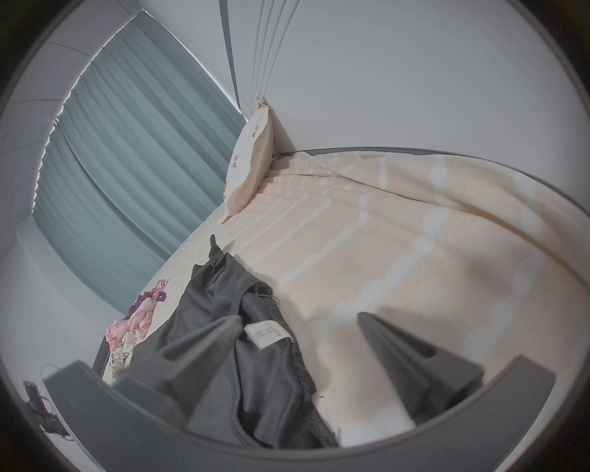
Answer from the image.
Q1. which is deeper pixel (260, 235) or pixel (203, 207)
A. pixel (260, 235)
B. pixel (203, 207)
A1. B.

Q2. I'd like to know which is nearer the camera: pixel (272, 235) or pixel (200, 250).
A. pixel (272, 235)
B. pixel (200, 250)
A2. A.

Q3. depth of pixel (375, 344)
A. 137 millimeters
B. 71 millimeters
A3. B.

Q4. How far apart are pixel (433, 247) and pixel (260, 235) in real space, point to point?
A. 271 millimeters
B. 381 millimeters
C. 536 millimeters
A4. A.

